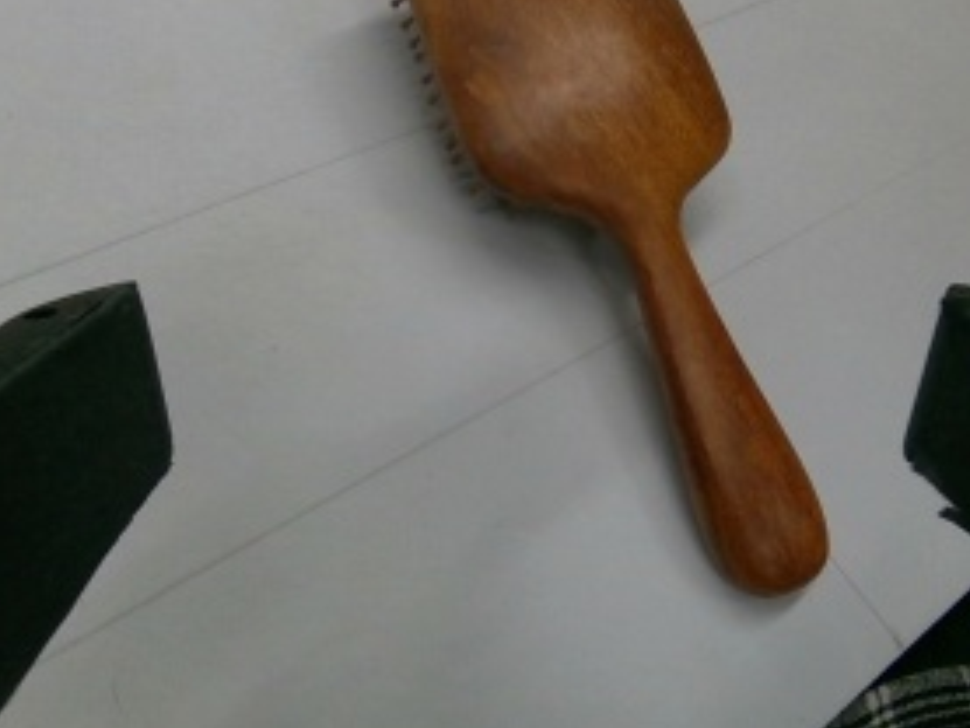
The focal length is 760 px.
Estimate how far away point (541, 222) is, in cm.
23.4
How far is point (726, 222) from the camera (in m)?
0.246
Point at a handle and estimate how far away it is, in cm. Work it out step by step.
Position in the image: (754, 495)
Endpoints: (661, 221), (784, 590)
Apparent span = sqrt((784 - 661)^2 + (590 - 221)^2) = 389 px
Actual span: about 9.8 cm
Distance = focal length * actual span / apparent span = 760 * 9.8 / 389 = 19.1 cm
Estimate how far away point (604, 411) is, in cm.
20.8
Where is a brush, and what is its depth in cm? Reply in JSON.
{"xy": [569, 78], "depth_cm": 20.5}
